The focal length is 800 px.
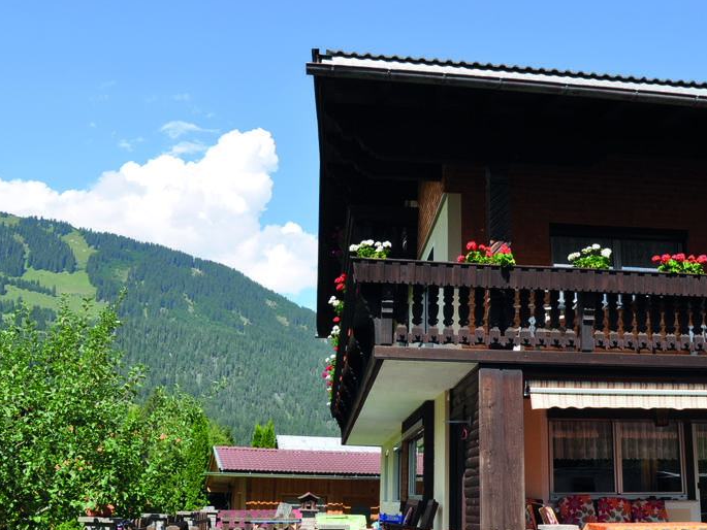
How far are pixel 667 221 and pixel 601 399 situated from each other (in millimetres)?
4257

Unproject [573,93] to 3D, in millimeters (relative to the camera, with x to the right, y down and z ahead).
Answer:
(2727, -2129, 9810)

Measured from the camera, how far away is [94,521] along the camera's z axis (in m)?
9.08

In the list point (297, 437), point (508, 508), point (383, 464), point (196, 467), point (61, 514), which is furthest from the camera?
point (297, 437)

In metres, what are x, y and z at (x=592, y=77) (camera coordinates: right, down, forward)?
(3.05, -2.39, 10.08)

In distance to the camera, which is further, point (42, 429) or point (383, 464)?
point (383, 464)

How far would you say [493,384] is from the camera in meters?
9.28

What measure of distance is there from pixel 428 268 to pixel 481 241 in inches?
94.4

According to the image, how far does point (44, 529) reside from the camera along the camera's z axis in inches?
419

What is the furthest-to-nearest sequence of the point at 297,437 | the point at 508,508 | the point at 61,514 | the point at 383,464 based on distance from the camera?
the point at 297,437 → the point at 383,464 → the point at 61,514 → the point at 508,508

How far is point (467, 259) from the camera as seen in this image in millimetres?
9703

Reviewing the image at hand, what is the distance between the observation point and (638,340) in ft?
31.7

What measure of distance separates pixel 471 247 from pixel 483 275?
42 cm

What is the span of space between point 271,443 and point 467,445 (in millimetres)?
48777

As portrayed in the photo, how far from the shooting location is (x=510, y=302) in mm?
9598

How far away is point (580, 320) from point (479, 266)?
1.47 m

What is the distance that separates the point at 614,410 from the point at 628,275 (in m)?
2.96

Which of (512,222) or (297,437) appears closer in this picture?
(512,222)

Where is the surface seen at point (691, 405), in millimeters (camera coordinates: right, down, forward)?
(4221, 1758, 9659)

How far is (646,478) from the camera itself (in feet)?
38.5

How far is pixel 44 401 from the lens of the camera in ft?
34.8

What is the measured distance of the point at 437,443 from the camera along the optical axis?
13007 mm

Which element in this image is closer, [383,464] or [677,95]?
[677,95]
